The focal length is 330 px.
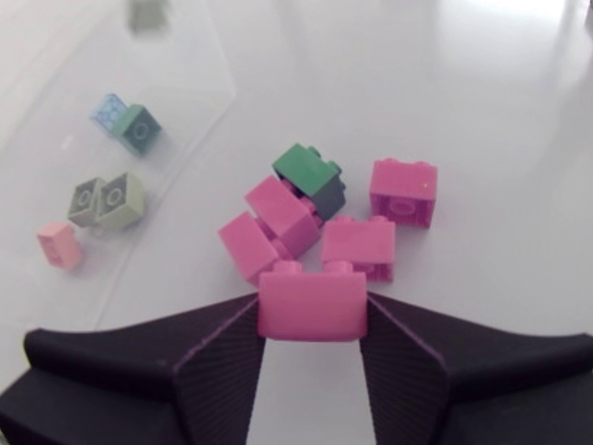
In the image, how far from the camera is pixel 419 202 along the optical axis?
15.0 centimetres

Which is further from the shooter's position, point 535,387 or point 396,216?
point 396,216

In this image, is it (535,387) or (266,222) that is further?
(266,222)

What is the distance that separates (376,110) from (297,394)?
0.181m

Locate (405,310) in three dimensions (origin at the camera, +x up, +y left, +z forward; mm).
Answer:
(-22, -26, 75)

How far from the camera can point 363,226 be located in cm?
14.3

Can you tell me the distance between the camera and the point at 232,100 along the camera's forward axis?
25.4 cm

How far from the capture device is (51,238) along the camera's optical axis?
7.62 inches

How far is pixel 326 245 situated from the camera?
144 millimetres

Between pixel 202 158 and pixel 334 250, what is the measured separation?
0.137m

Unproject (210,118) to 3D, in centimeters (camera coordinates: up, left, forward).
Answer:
(8.4, 7.0, 25.1)

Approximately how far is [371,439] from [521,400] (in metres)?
0.118

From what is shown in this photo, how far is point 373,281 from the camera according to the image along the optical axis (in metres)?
0.159

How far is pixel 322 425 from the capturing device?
0.136 metres

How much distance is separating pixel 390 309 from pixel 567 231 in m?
0.144

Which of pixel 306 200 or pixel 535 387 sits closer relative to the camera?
pixel 535 387

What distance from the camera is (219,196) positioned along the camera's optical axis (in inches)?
8.33

